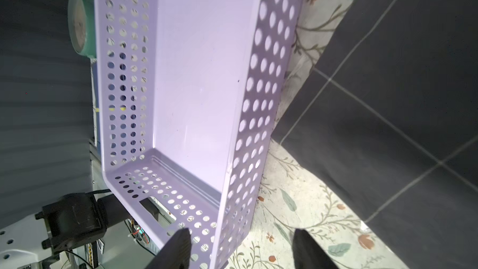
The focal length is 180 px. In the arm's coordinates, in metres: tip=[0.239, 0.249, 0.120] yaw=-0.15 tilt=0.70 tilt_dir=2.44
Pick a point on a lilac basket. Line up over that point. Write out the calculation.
Lilac basket: at (195, 40)
Where the gripper would land: (309, 178)
Error right in the image ≈ -0.162 m
Error up in the image ≈ 0.159 m
Image right, in the arm's axes = (cos(yaw), sin(yaw)) = (cos(-0.15), sin(-0.15)) = (0.989, -0.149)
Image up, in the arm's axes = (-sin(yaw), cos(yaw)) = (0.149, 0.989)
Move = error right × image right + error up × image up = -0.162 × (0.989, -0.149) + 0.159 × (0.149, 0.989) = (-0.137, 0.181) m
Target = tip + move = (0.239, 0.249) + (-0.137, 0.181) = (0.102, 0.430) m
Length of the move = √((-0.137)² + 0.181²) = 0.227 m
Lined up already (within 0.02 m)? 0.227 ≥ 0.02, so no
